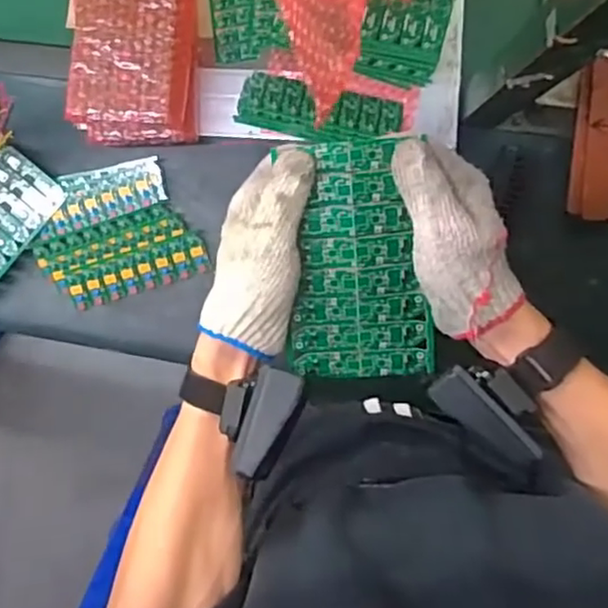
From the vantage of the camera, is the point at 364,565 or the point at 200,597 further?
the point at 200,597

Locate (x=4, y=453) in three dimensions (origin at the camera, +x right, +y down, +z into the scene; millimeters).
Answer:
(-676, 336, 1441)

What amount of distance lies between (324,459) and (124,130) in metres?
0.377

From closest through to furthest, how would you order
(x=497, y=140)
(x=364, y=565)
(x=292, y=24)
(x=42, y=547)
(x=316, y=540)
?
(x=292, y=24) < (x=364, y=565) < (x=316, y=540) < (x=497, y=140) < (x=42, y=547)

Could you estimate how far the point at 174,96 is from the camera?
1.968 feet

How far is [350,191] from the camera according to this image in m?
0.423

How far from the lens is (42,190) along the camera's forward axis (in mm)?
688

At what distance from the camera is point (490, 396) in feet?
1.440

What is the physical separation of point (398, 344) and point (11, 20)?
0.722m

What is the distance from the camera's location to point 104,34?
58.1 centimetres

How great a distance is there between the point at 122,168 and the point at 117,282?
129 mm

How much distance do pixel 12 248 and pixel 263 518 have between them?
0.391 m

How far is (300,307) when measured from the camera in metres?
0.457

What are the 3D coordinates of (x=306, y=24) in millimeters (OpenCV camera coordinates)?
(1, -163, 367)

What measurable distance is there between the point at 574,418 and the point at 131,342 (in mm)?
470

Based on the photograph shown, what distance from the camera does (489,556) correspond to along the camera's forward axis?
14.90 inches

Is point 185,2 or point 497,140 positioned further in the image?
point 497,140

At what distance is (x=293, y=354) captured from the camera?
1.551 ft

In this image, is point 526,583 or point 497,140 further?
point 497,140

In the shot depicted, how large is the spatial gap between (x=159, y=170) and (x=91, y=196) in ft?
0.270

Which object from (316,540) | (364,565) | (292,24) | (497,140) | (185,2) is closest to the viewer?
(292,24)

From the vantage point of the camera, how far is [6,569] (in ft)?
4.696

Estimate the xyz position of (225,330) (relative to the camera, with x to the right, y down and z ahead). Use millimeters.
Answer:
(-54, 16, 434)
